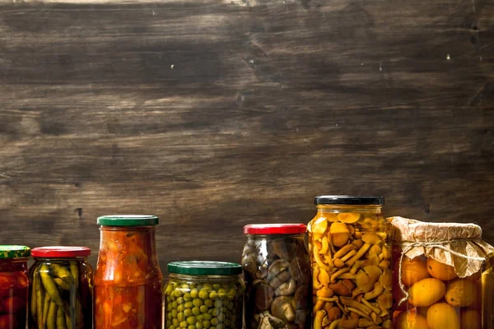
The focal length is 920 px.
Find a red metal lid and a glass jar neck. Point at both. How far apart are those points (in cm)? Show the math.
Red metal lid: pixel (275, 229), depth ≈ 104.8 cm
Glass jar neck: pixel (349, 208), depth ≈ 106.2 cm
Difference across the image ≈ 8.9 cm
Depth difference = 106.2 - 104.8 = 1.4 cm
Total distance = √(difference across the image² + depth difference²) = √(8.9² + 1.4²) = 9.0 cm
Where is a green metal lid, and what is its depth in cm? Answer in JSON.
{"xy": [204, 268], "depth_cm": 102.1}
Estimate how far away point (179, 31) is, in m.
1.217
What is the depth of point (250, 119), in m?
1.216
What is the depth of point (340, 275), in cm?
104.8
